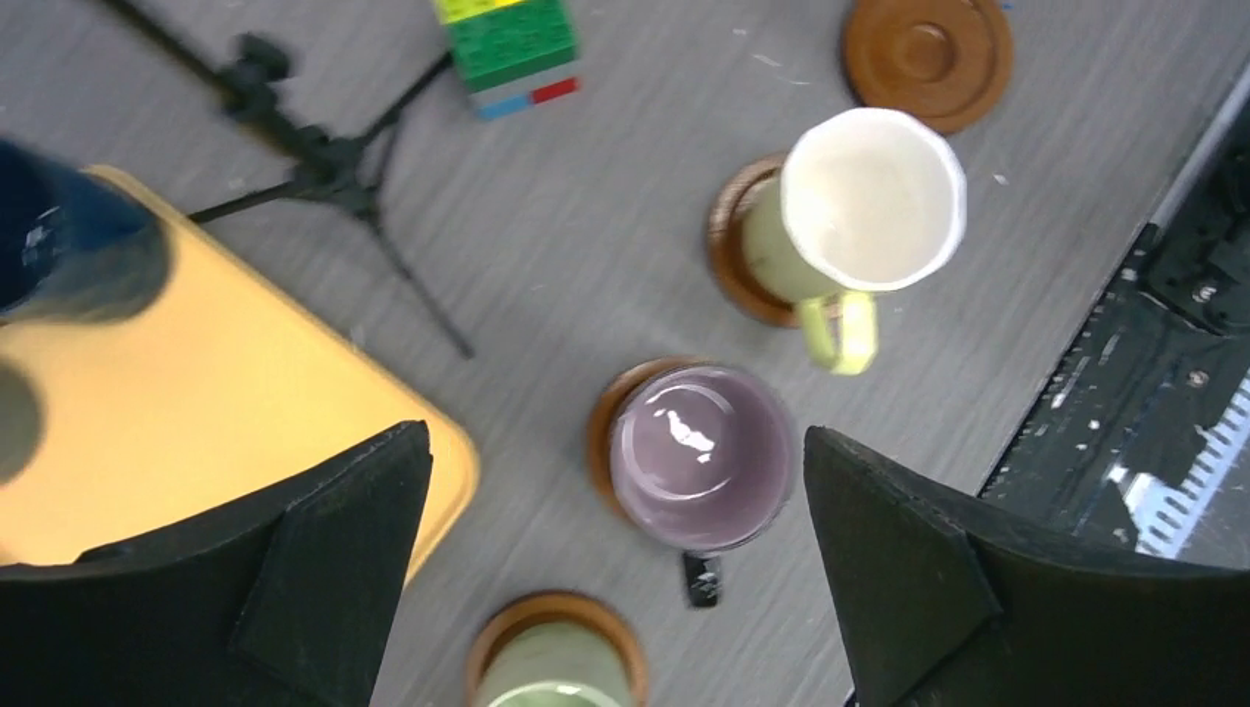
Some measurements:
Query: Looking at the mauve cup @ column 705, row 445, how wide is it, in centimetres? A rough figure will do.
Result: Close to 9 cm.
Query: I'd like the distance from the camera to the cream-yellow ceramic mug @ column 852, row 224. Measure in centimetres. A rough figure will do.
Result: About 28 cm.
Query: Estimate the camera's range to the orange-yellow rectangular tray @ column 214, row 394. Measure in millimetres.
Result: It's about 378 mm away.
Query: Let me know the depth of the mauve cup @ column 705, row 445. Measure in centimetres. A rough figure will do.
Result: 38 cm or so.
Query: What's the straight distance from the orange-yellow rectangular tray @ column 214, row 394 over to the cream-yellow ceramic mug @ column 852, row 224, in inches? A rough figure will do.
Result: The distance is about 14 in.
